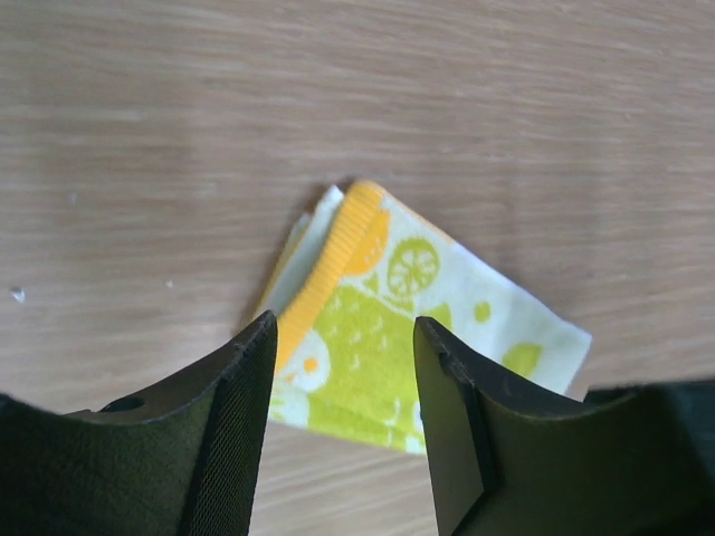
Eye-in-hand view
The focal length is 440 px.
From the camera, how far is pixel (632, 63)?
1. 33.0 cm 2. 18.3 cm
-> 1
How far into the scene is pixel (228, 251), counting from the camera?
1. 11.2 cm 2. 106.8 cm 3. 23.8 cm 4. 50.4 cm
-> 3
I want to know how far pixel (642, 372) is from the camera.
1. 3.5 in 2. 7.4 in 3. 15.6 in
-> 3
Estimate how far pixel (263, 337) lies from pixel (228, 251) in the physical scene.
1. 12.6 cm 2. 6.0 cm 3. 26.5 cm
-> 1
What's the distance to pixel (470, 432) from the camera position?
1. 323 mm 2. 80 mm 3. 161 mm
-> 2
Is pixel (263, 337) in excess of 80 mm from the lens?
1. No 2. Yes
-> 2
